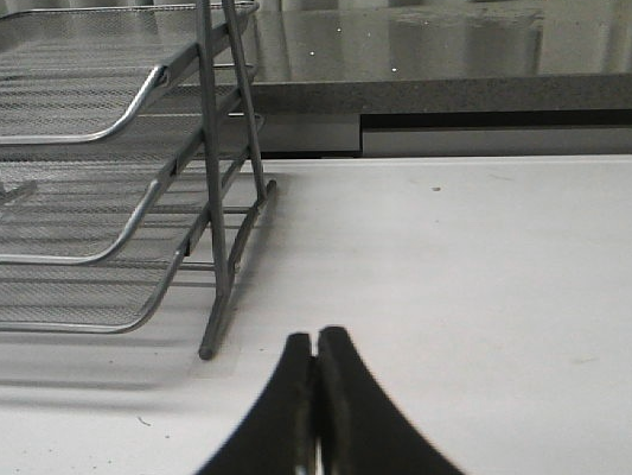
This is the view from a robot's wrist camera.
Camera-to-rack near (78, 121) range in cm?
34.6cm from the camera.

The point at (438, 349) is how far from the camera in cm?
Depth: 40.0cm.

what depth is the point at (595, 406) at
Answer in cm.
Somewhere near 35.0cm.

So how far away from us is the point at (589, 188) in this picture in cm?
Estimated at 60.5cm.

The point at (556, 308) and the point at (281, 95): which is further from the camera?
The more distant is the point at (281, 95).

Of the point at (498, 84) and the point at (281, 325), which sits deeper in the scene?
The point at (498, 84), by depth.

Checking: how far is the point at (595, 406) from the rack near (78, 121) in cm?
Somewhere around 34.8cm.

